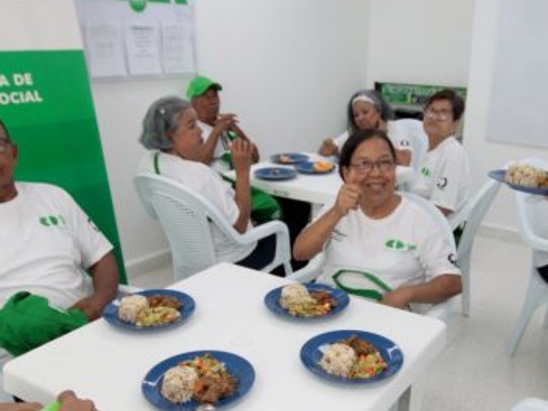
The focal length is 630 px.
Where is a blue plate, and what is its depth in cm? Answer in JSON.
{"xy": [192, 405], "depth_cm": 113.1}
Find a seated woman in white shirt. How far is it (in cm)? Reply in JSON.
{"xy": [377, 254], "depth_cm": 183.6}
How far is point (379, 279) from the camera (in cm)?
182.7
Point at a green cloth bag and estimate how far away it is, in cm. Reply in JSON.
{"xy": [28, 323], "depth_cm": 146.2}
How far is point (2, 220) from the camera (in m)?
1.772
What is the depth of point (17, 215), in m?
1.798
